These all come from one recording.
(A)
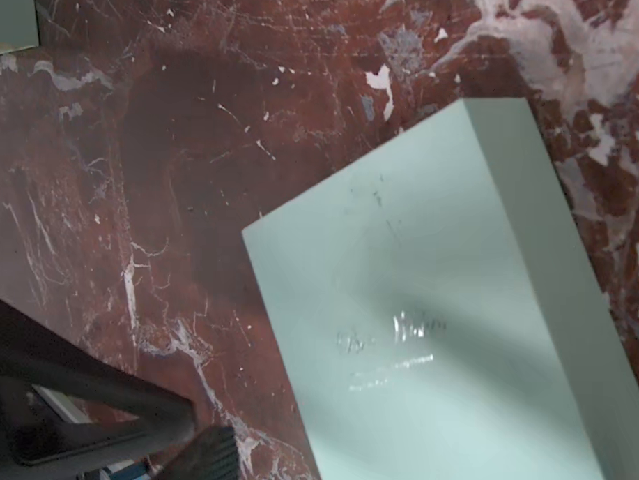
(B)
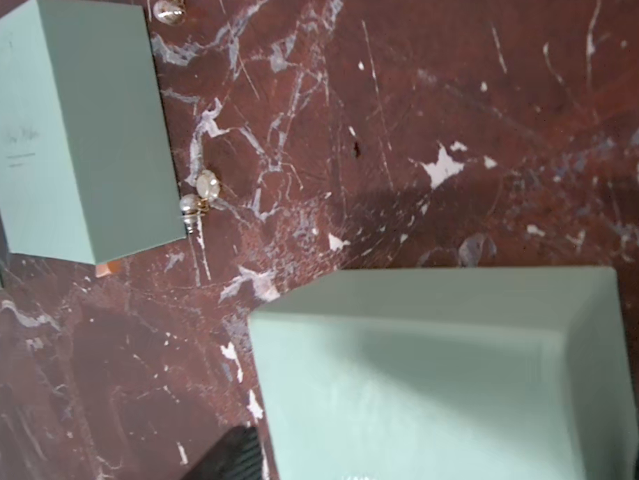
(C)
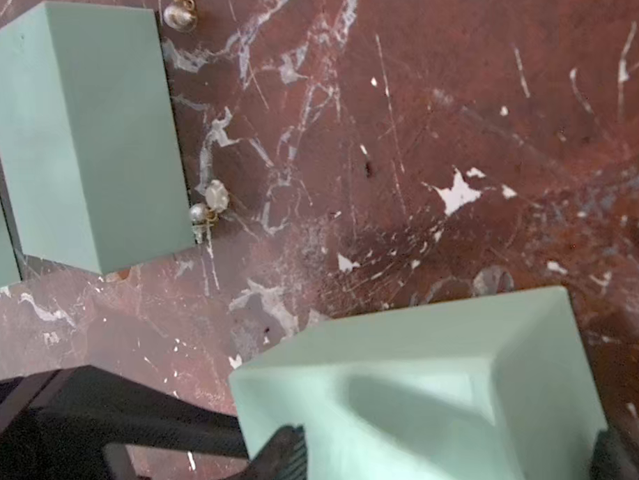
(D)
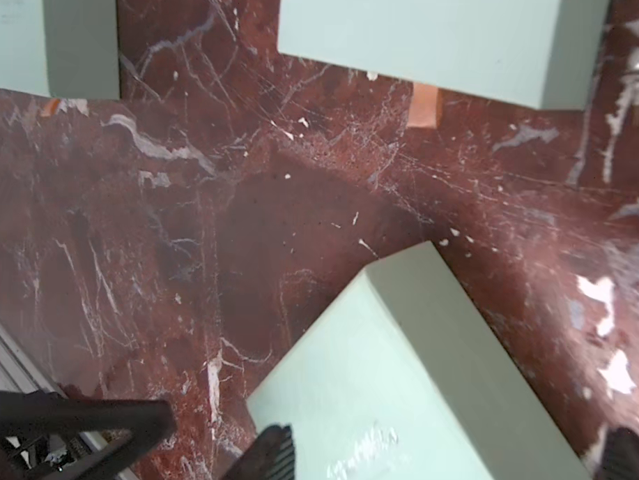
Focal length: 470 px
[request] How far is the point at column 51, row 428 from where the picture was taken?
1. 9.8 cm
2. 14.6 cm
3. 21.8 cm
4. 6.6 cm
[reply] 3
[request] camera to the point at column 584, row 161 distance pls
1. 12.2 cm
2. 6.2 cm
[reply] 1
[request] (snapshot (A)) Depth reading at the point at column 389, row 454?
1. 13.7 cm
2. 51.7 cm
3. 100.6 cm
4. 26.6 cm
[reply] 1
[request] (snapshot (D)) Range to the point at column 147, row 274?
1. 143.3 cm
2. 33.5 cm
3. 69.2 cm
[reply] 2
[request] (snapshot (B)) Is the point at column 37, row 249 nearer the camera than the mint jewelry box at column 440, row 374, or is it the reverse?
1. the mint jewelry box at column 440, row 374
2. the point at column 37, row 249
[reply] 1
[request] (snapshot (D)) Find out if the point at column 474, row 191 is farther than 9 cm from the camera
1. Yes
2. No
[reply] 1
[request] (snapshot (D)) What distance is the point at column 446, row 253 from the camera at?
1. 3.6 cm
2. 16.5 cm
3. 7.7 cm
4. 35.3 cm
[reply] 2
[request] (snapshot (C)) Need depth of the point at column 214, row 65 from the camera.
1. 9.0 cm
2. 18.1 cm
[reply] 2
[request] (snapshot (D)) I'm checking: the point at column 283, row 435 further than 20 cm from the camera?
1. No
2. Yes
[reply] 1
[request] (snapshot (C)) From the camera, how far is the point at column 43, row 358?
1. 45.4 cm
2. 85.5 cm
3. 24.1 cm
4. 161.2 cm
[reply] 1
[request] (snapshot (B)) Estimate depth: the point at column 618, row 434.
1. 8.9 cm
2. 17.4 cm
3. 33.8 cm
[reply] 1
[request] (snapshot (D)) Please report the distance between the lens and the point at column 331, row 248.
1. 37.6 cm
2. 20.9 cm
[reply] 2
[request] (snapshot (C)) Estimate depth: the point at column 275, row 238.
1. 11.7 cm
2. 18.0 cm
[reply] 2
